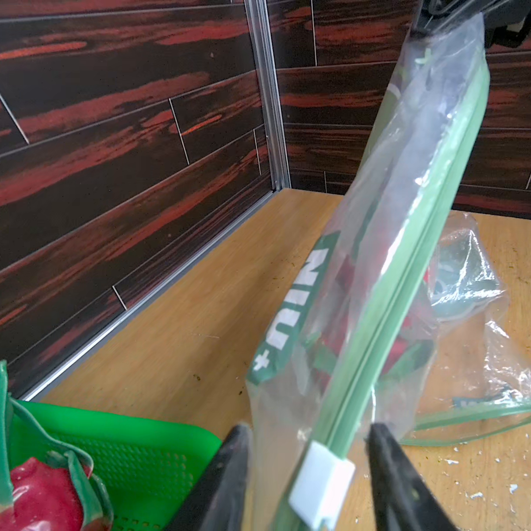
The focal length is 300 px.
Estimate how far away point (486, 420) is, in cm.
31.9
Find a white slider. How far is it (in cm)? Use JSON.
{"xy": [322, 487], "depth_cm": 8.1}
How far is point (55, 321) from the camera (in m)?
0.433
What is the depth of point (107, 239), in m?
0.474
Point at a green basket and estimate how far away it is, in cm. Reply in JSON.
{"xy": [143, 423], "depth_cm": 25.6}
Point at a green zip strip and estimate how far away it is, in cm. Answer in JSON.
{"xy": [409, 257], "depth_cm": 10.3}
